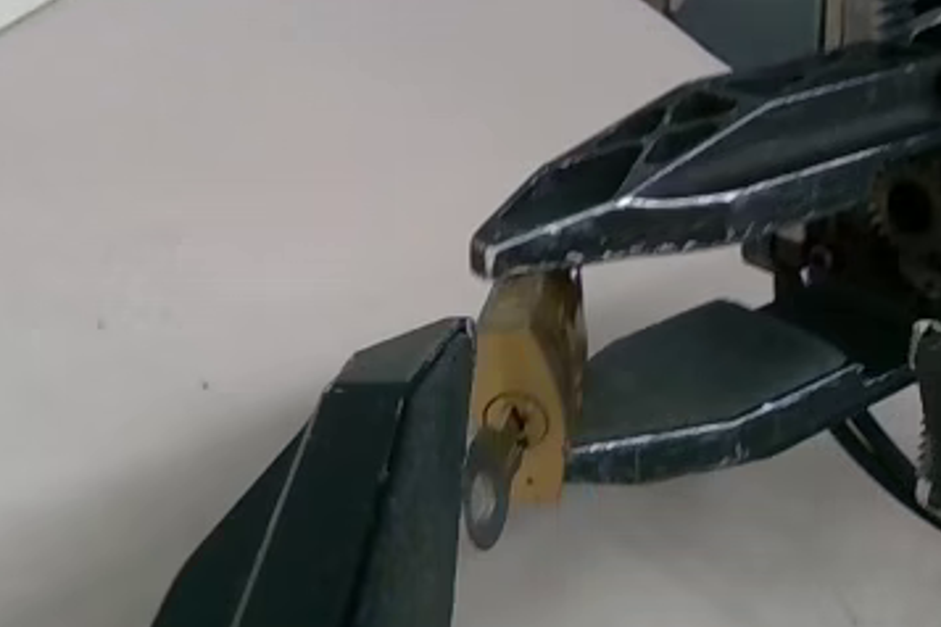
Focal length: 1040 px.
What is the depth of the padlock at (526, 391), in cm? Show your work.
Physical size ~ 2.6 cm
Endpoints: (517, 497), (537, 271)
Size in the image = sqrt((537 - 517)**2 + (497 - 271)**2) = 227 px
Distance = focal length * physical size / size in the image = 1040 * 2.6 / 227 = 11.9 cm
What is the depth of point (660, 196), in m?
0.125
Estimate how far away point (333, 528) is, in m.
0.068
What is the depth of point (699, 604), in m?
0.298
